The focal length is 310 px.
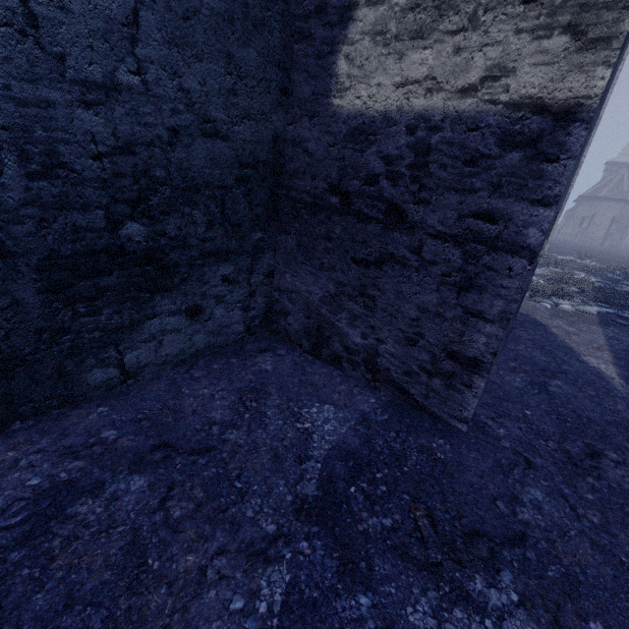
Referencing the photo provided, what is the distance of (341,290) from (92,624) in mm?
2786

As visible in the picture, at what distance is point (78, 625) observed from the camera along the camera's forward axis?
4.36 feet

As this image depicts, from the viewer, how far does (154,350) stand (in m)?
2.89

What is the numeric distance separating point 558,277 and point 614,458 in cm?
1032

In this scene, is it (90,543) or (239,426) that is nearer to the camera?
(90,543)

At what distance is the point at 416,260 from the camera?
2752mm

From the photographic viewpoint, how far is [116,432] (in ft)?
7.51

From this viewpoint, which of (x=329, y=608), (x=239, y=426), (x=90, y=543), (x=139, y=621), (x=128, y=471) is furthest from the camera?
(x=239, y=426)

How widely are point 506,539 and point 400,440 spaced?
2.93ft

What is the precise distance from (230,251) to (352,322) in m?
1.45

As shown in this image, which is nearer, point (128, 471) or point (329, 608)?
point (329, 608)

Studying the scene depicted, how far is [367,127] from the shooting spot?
108 inches

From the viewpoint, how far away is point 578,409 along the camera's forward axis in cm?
350

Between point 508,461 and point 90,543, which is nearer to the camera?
point 90,543

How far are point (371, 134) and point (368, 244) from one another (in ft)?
3.07

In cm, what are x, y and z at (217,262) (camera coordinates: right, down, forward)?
(-96, -51, 312)

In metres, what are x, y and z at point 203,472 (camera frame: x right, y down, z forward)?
(-0.74, 1.05, 2.09)

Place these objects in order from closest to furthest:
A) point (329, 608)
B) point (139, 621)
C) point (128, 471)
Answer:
point (139, 621) → point (329, 608) → point (128, 471)

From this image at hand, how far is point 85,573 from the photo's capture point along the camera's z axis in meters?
1.50

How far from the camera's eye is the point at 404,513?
2.02 m

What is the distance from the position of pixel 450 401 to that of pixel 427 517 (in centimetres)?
110

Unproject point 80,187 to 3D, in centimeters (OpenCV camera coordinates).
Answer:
(-154, -84, 207)

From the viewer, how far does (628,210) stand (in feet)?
163
